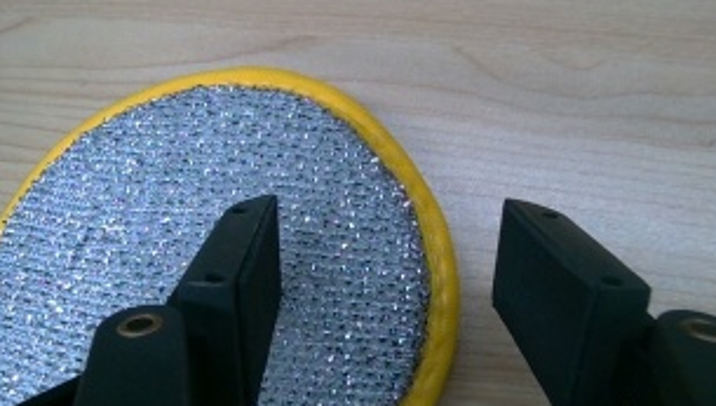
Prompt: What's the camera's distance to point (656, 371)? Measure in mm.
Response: Approx. 65 millimetres

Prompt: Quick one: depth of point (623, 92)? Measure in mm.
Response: Approx. 140 millimetres

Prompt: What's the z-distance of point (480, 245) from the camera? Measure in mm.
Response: Approx. 133 millimetres

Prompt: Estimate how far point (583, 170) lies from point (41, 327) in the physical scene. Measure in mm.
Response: Approx. 139 millimetres

